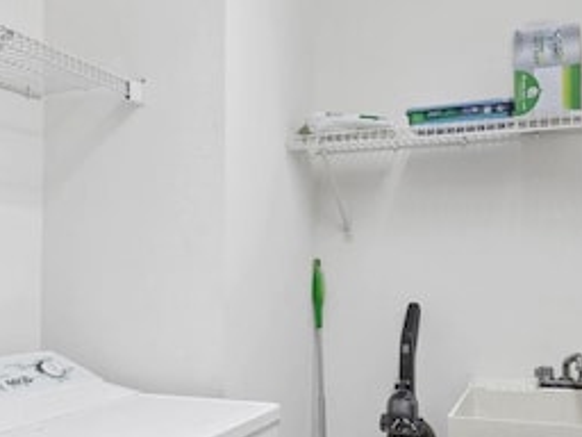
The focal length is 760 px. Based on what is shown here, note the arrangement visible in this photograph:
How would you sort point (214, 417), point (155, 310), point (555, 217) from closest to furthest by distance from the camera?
point (214, 417) → point (155, 310) → point (555, 217)

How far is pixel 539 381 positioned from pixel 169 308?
1181 millimetres

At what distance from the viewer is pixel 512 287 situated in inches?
102

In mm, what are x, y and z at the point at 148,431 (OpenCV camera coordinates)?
(-284, 425, 1467)

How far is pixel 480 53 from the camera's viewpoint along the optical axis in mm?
2690

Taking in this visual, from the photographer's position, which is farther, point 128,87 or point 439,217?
point 439,217

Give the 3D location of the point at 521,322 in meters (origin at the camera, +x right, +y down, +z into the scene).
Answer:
(0.75, 0.35, 2.58)

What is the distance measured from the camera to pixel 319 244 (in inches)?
110

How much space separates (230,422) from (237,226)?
684 mm

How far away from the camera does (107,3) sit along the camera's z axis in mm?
2224

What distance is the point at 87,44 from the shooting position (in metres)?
2.22

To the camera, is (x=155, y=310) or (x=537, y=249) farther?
(x=537, y=249)

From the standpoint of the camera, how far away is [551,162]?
2586 mm

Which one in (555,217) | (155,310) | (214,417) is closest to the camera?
(214,417)

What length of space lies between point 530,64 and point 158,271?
1.32m

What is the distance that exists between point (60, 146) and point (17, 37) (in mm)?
661

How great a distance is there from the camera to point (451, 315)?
8.67 ft

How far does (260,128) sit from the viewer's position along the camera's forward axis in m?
2.33

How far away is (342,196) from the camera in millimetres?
2784

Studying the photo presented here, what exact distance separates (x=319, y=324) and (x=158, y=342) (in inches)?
31.8

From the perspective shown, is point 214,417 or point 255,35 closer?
point 214,417

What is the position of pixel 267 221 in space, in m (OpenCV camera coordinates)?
(-0.08, 0.01, 2.35)

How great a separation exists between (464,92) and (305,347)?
102 centimetres
